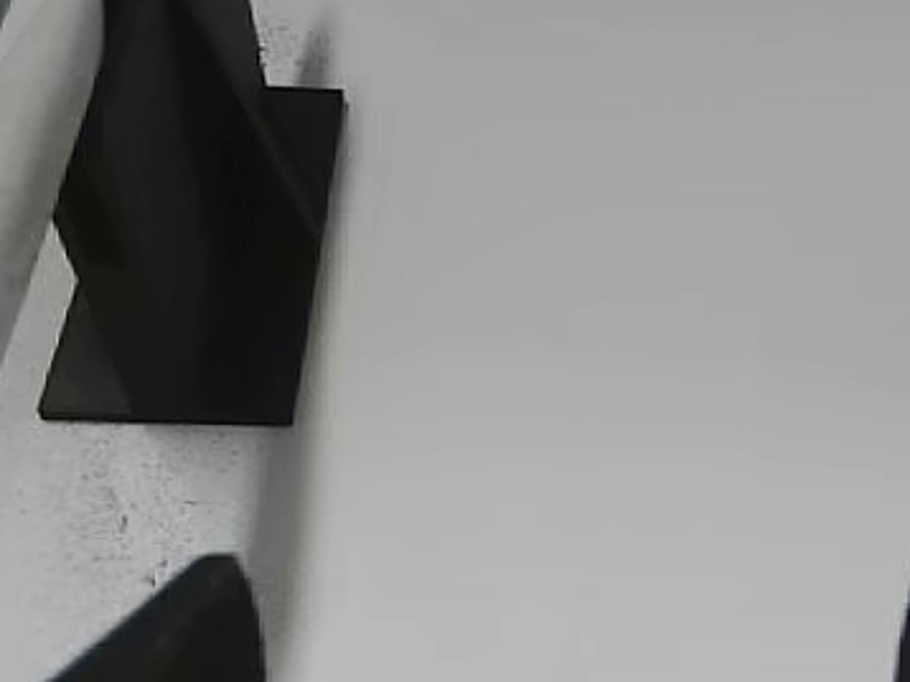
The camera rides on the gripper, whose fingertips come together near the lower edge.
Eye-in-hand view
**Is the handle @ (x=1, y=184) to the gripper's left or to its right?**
left

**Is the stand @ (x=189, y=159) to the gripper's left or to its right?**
left

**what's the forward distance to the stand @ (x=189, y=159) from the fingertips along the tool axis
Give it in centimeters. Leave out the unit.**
27.2

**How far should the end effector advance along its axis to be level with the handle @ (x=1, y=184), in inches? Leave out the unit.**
5.9

